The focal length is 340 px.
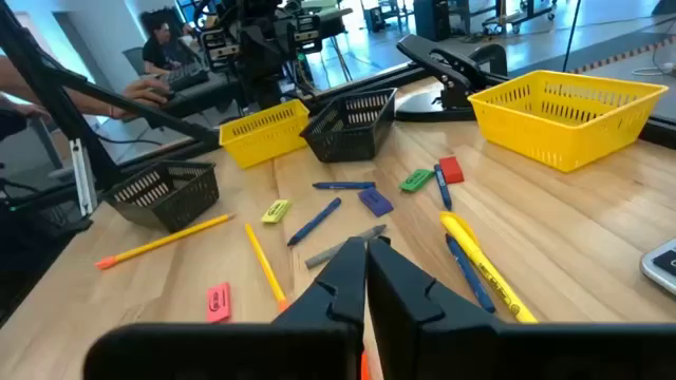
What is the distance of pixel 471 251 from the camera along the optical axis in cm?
28.0

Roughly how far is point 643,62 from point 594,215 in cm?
312.6

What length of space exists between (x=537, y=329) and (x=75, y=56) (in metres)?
5.16

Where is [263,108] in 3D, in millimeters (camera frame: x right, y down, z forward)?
(-145, -172, 694)

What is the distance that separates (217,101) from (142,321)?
0.86m

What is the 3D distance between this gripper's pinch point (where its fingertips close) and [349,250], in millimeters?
17

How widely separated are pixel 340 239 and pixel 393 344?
278 mm

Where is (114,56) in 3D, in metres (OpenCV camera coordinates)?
(-2.791, -1.730, 4.309)

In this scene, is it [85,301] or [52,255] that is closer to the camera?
[85,301]

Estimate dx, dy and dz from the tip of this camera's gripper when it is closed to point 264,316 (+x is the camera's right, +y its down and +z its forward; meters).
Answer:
(-0.071, 0.087, 0.184)

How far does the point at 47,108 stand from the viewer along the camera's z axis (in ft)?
2.00

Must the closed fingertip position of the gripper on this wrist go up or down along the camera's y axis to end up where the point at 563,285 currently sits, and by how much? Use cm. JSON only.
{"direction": "down", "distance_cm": 4.7}

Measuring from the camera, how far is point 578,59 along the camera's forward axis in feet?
9.21

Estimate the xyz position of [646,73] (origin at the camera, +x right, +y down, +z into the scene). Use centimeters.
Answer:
(211.6, -81.2, 231.1)

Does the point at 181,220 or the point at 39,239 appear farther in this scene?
the point at 39,239

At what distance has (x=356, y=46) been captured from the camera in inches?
196.56

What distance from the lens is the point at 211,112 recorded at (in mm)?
1111

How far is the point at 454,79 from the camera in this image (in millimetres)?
488

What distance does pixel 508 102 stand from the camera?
44.4 centimetres

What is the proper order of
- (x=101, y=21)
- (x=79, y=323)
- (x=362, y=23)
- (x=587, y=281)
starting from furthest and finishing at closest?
(x=362, y=23), (x=101, y=21), (x=79, y=323), (x=587, y=281)

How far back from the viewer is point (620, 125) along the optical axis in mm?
321

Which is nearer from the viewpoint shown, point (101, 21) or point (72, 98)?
point (72, 98)

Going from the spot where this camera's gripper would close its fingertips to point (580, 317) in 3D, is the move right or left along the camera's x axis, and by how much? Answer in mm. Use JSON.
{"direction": "right", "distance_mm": 148}

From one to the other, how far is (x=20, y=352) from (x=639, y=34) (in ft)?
13.66

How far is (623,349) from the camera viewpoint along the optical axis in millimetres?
36

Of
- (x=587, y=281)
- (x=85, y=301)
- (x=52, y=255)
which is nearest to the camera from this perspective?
(x=587, y=281)

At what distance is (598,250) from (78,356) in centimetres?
45.1
